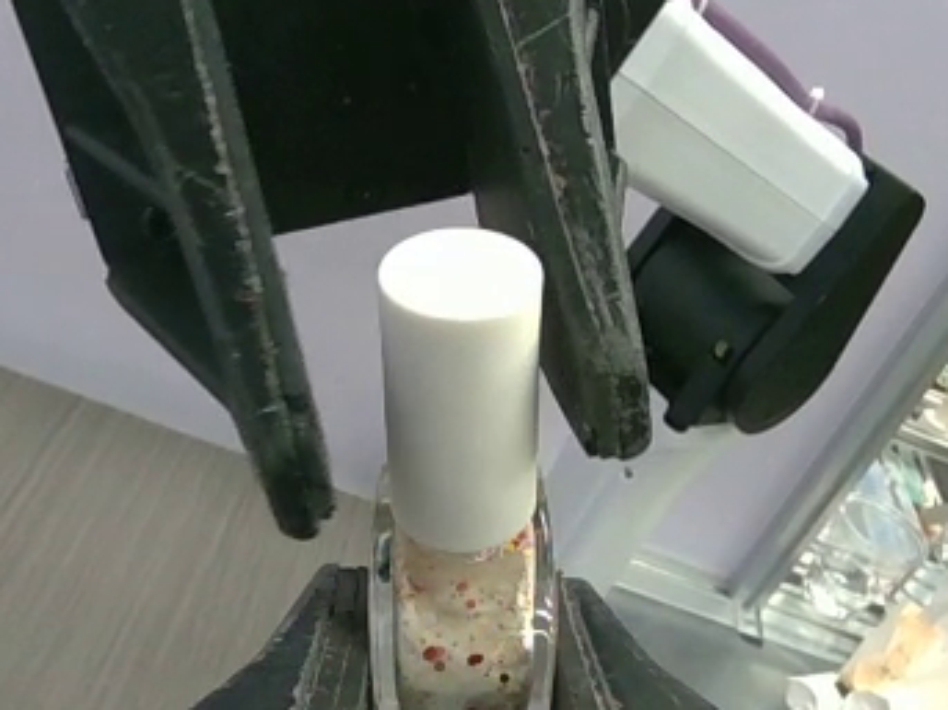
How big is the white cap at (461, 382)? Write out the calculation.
Physical size ≈ 3.3 cm
Opposite edges: (461, 230), (461, 551)
Apparent size = 551 - 230 = 321 px
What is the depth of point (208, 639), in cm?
72.8
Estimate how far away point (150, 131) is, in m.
0.106
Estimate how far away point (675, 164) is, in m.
0.366
